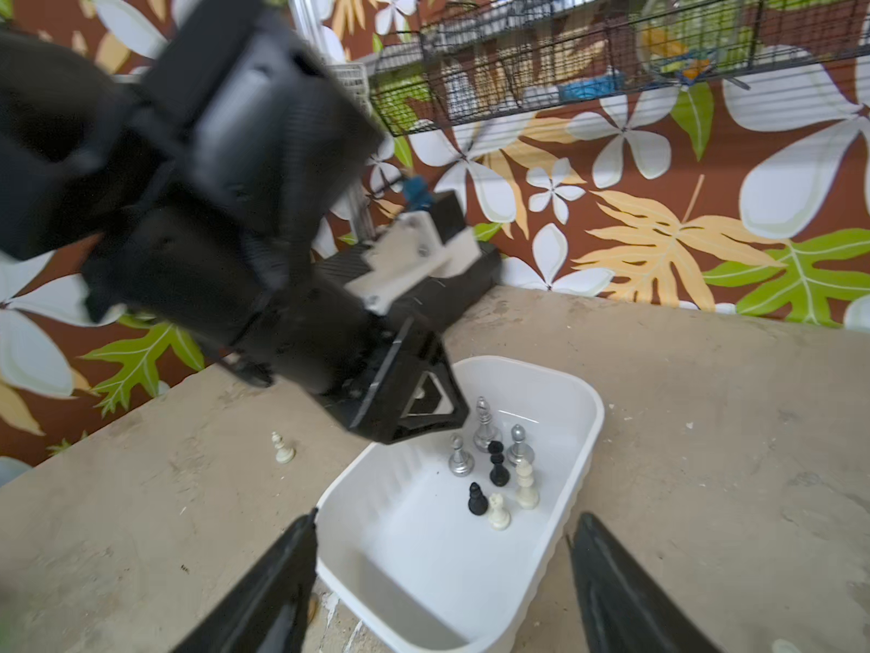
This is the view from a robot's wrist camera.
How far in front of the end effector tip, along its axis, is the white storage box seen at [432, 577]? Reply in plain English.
Projected onto the approach axis, the distance from the fingertips to the white storage box seen at [432, 577] comes to 11.0 centimeters.
